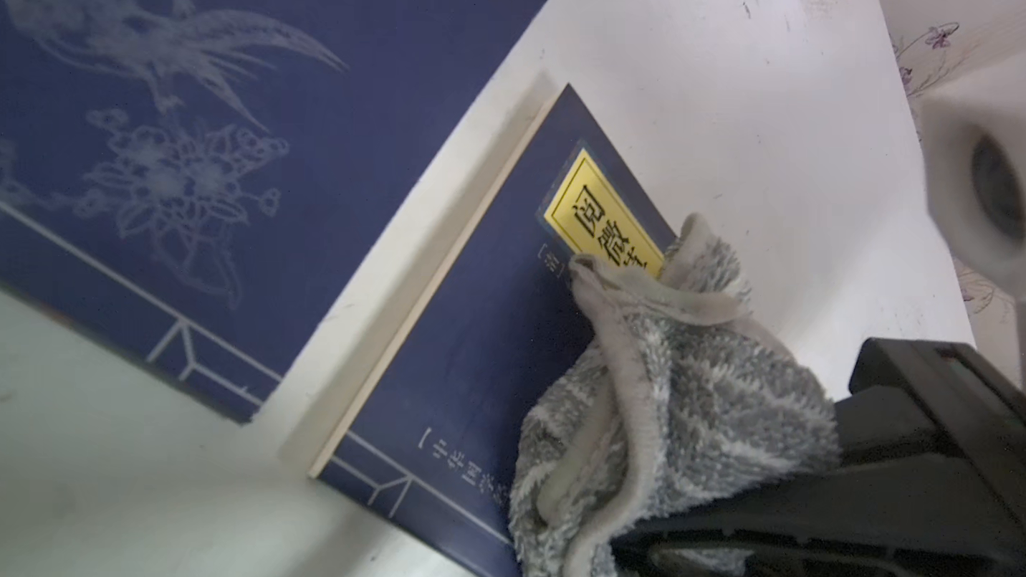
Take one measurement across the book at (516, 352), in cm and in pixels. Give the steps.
Physical span ~ 12.9 cm
Opposite edges: (409, 531), (628, 168)
Span in pixels = sqrt((628 - 409)**2 + (531 - 168)**2) = 424 px
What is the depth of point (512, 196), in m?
0.14
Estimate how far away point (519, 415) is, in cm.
13.1
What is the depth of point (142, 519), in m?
0.08
